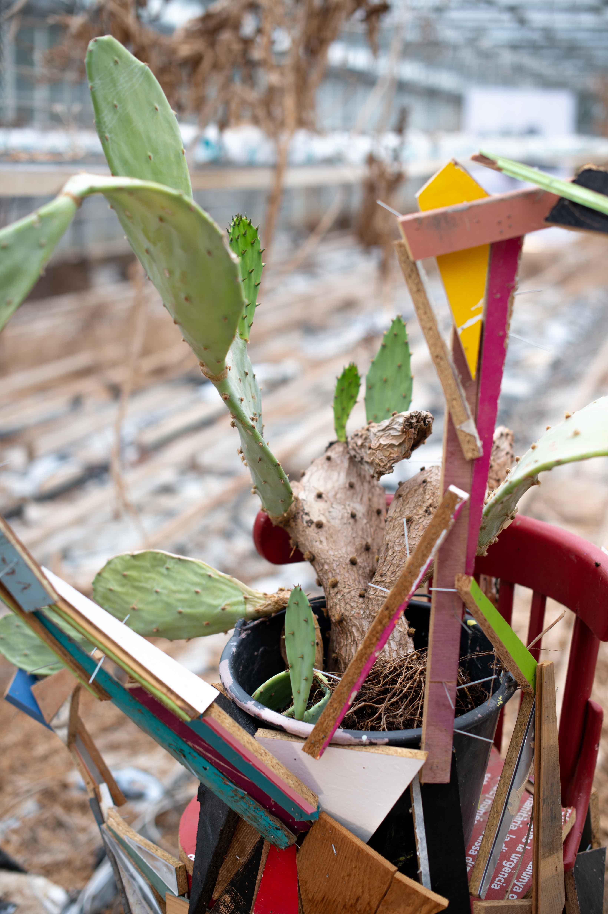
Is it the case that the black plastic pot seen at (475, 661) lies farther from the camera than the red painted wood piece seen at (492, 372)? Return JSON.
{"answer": true}

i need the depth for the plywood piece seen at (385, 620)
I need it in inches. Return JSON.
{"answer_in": 33.8}

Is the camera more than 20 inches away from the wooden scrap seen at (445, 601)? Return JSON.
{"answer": true}

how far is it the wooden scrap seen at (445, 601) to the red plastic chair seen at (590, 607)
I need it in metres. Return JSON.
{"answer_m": 0.265}

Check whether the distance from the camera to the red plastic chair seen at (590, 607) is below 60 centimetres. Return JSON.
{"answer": false}

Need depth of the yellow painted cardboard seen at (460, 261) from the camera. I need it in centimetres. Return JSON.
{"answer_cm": 81.5}

